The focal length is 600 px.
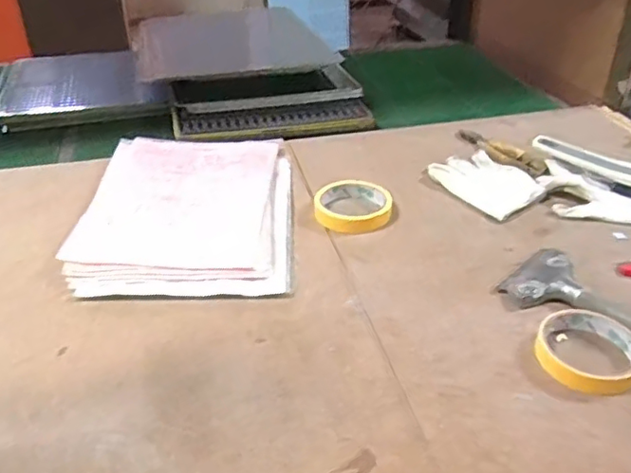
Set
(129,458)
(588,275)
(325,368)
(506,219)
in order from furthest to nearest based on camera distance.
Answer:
(506,219) → (588,275) → (325,368) → (129,458)

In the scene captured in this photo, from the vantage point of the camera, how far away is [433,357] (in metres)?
0.555

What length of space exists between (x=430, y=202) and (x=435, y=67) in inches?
24.06

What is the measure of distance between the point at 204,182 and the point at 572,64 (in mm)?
749

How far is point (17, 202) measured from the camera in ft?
2.449

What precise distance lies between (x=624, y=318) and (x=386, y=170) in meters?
0.382

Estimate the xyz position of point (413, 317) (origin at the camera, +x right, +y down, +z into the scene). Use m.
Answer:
(0.097, 0.080, 0.600)

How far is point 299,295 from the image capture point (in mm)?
619

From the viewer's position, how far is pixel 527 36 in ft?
4.210

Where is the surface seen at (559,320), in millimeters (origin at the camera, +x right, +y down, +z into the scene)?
(229, 79, 571)

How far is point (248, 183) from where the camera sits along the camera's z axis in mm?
782

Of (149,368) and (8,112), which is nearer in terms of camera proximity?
(149,368)

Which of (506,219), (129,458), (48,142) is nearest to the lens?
(129,458)

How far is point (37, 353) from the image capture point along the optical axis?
554 mm

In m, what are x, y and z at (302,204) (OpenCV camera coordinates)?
(-0.017, -0.042, 0.772)

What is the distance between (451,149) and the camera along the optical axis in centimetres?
89.2

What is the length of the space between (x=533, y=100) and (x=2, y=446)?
3.247 feet

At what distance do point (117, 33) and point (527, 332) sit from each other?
2064mm

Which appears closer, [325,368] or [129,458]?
[129,458]

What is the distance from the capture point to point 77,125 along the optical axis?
104.8 centimetres

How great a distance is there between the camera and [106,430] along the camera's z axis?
0.483 metres

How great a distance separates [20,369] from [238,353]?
19.7cm

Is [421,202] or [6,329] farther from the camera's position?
[421,202]
